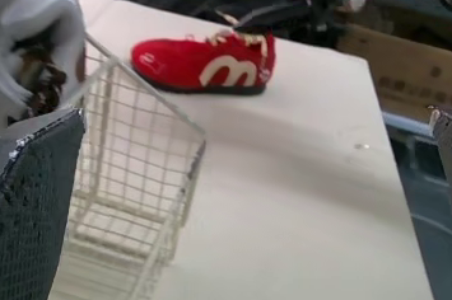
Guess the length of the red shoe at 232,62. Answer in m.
0.161 m

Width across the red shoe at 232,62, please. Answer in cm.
5.6 cm

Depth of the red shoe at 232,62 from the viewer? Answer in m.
0.556 m

